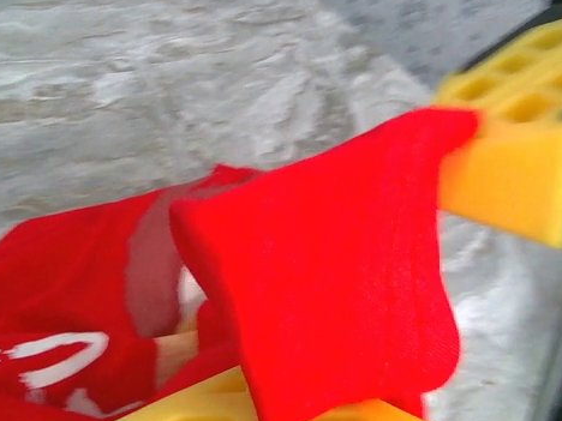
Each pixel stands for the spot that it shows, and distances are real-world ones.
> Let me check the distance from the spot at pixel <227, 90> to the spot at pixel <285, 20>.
6.6 in.
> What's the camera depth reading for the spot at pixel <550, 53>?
4.9 in.
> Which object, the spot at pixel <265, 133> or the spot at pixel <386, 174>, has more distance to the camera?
The spot at pixel <265, 133>.
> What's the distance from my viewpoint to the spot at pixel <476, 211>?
4.8 in.
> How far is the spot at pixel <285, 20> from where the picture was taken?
23.2 in.
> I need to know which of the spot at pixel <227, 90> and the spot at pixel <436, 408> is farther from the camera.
The spot at pixel <227, 90>.
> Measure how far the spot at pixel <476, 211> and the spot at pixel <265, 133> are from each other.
14.3 in.
